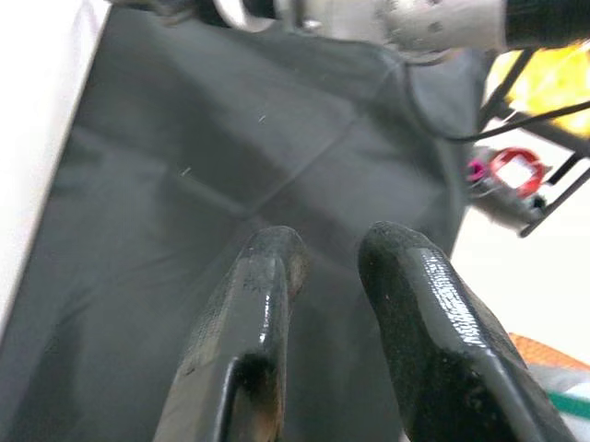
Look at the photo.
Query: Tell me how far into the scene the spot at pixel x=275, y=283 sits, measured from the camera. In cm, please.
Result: approximately 6.7 cm
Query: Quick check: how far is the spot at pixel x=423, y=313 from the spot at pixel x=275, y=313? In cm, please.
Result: approximately 2.5 cm
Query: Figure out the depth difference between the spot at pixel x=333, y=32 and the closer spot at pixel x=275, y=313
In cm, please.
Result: approximately 15.2 cm
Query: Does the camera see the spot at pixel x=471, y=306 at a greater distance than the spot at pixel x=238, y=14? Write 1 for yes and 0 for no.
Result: 0
